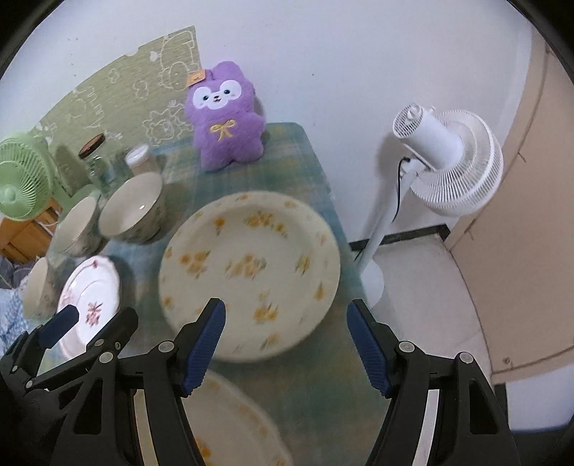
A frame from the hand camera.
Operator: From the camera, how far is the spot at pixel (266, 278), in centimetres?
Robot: 25 centimetres
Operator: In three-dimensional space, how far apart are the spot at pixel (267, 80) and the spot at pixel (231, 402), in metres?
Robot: 0.54 metres
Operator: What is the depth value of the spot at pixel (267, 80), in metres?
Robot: 0.38 metres
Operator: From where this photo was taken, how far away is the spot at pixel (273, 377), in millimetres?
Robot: 195 millimetres
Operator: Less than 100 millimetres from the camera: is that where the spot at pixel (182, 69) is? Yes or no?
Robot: no
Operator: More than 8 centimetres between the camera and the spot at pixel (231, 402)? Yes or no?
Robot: yes
